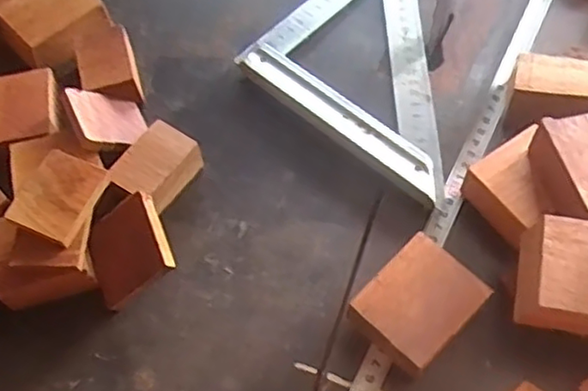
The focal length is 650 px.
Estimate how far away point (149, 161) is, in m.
0.42
